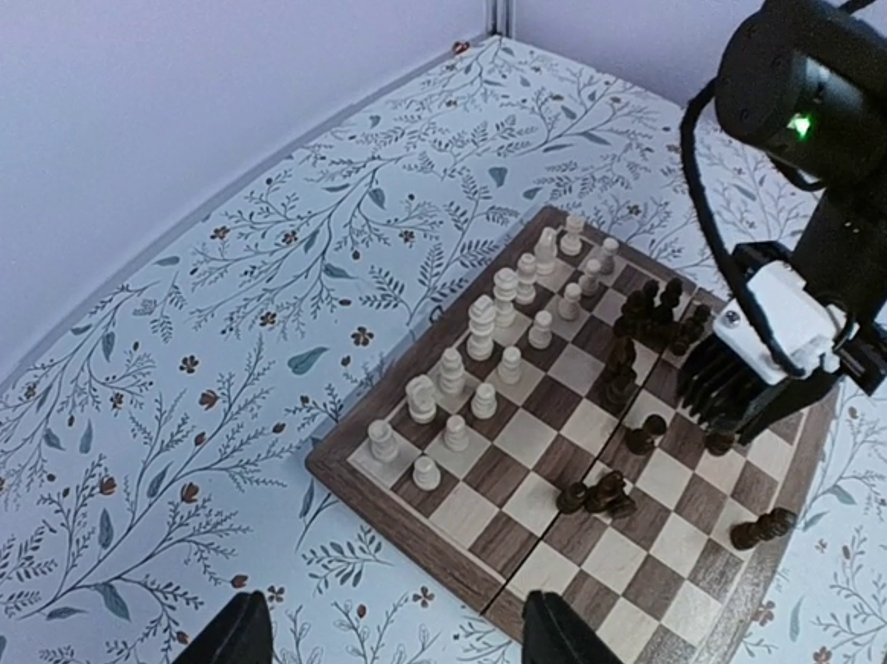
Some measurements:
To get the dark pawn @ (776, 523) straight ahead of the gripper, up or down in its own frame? down
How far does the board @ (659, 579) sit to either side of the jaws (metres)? 0.151 to the right
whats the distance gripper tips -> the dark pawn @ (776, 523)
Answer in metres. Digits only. 0.240
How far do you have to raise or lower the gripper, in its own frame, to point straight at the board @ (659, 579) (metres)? 0.138 down
